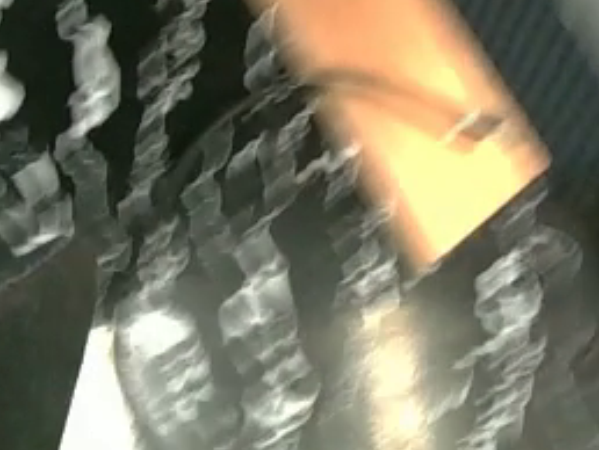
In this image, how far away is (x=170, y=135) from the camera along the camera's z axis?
462 mm

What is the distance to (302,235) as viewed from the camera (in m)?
0.488

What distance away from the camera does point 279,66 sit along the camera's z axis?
0.492 metres

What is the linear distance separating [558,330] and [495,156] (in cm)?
11.6

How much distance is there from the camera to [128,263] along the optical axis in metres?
0.447

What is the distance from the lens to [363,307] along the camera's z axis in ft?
1.639

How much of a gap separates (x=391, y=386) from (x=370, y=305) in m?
0.046

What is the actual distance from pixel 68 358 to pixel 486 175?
0.415m

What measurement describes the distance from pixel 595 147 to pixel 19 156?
0.306m

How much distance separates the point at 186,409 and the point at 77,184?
0.396ft

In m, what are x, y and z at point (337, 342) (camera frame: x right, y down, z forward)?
(0.021, 0.062, 0.490)

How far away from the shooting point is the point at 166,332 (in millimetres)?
451

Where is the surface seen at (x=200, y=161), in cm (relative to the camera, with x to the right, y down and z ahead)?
(-5.0, -3.3, 46.7)

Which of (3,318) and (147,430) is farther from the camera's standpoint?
(147,430)

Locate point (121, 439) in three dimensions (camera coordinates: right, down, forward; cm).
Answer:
(-8.2, 9.9, 43.8)

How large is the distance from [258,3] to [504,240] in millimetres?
204

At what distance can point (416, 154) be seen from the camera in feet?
1.670

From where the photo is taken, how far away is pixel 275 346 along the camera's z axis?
1.559 ft

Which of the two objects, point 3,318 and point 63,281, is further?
point 63,281

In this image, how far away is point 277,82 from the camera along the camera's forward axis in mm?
491

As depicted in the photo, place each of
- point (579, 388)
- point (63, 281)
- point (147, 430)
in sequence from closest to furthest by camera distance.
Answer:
1. point (63, 281)
2. point (147, 430)
3. point (579, 388)

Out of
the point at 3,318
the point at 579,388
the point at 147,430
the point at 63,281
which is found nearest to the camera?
the point at 3,318
